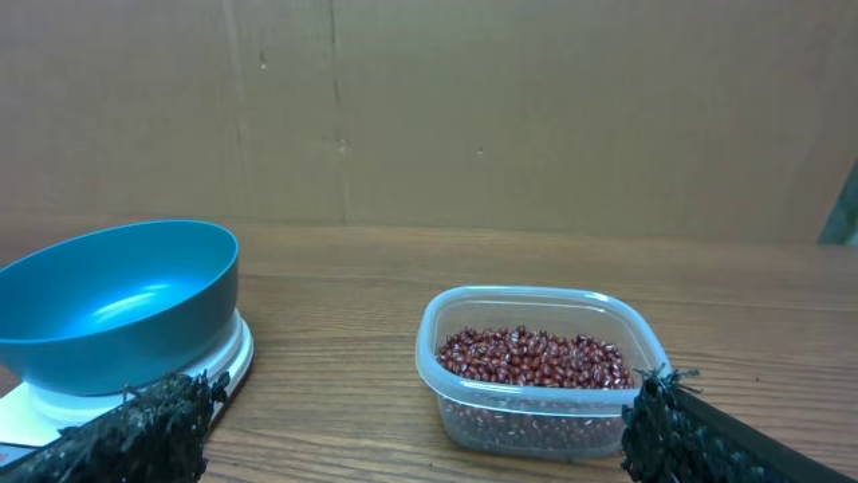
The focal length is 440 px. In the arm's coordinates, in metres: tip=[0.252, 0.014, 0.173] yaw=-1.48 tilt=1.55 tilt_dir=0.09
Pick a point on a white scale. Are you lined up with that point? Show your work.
White scale: at (40, 411)
Going straight down, the gripper lands: below the picture
Gap right in the picture ~ -0.255 m
Gap up in the picture ~ 0.137 m
Picture right, in the arm's axes = (cos(yaw), sin(yaw)) = (cos(-1.48), sin(-1.48)) = (0.091, -0.996)
Picture up, in the arm's axes = (-sin(yaw), cos(yaw)) = (0.996, 0.091)
Move = gap right * picture right + gap up * picture up = -0.255 * (0.091, -0.996) + 0.137 * (0.996, 0.091) = (0.113, 0.266) m
Target = tip + move = (0.252, 0.014) + (0.113, 0.266) = (0.365, 0.280) m
Length of the move = sqrt(0.113**2 + 0.266**2) = 0.289 m
Lined up (within 0.02 m)? 0.289 >= 0.02, so no
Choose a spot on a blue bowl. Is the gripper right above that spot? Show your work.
Blue bowl: at (117, 299)
Going straight down, the gripper lands: below the picture
Gap right in the picture ~ -0.268 m
Gap up in the picture ~ 0.243 m
Picture right, in the arm's axes = (cos(yaw), sin(yaw)) = (cos(-1.48), sin(-1.48)) = (0.091, -0.996)
Picture up, in the arm's axes = (-sin(yaw), cos(yaw)) = (0.996, 0.091)
Move = gap right * picture right + gap up * picture up = -0.268 * (0.091, -0.996) + 0.243 * (0.996, 0.091) = (0.218, 0.289) m
Target = tip + move = (0.252, 0.014) + (0.218, 0.289) = (0.470, 0.303) m
Length of the move = sqrt(0.218**2 + 0.289**2) = 0.362 m
Lined up (within 0.02 m)? 0.362 >= 0.02, so no
